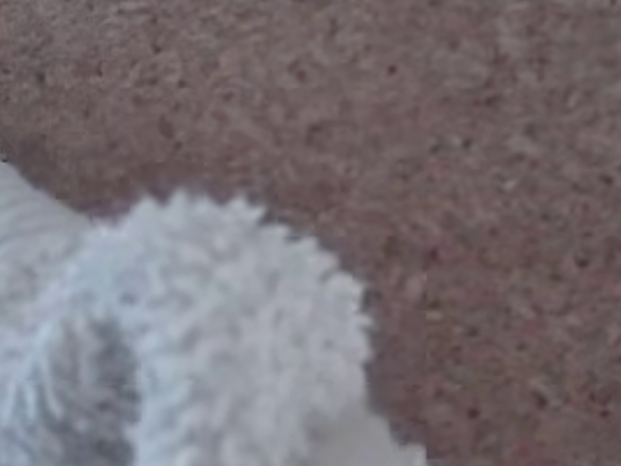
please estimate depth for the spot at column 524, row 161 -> Approx. 94 millimeters
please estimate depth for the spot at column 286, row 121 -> Approx. 105 millimeters
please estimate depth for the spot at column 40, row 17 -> Approx. 119 millimeters
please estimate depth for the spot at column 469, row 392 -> Approx. 97 millimeters
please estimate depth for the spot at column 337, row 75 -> Approx. 102 millimeters
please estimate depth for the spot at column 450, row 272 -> Approx. 98 millimeters
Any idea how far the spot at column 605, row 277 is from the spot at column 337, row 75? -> Approx. 27 millimeters
